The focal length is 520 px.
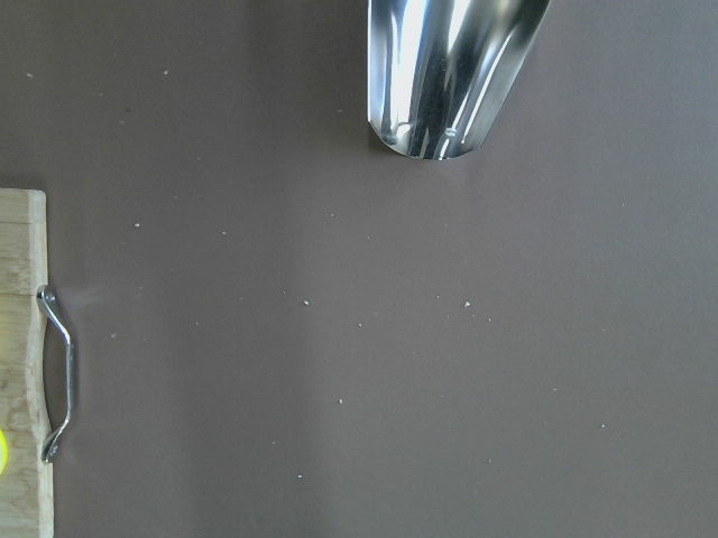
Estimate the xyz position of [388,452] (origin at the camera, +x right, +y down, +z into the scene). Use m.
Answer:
(0.019, 0.122, 0.343)

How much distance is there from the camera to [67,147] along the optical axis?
1.064 feet

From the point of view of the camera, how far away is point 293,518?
351mm

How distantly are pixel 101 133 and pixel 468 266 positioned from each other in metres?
0.24

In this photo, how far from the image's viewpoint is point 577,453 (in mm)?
340

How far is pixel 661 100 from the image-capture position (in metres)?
0.31

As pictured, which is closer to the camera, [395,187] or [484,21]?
[484,21]

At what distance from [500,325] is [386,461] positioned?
0.385 feet

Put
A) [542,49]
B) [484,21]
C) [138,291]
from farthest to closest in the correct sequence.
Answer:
[138,291], [542,49], [484,21]

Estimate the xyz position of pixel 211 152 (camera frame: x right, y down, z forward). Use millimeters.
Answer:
(-93, -71, 322)

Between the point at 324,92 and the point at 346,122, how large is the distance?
2.2cm

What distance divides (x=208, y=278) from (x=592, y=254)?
24.3 centimetres

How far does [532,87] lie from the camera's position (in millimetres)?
312

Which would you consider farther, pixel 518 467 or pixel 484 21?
pixel 518 467

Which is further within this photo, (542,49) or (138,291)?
(138,291)

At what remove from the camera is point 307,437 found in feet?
1.13

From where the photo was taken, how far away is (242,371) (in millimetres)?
339

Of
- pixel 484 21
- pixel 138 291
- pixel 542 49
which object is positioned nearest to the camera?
pixel 484 21

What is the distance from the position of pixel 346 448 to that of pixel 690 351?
0.23m

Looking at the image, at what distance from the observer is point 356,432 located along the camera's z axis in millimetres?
342

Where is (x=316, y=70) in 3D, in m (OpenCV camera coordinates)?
(-0.026, -0.120, 0.314)

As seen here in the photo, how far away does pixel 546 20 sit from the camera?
1.007 feet

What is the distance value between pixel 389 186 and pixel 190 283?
142 mm
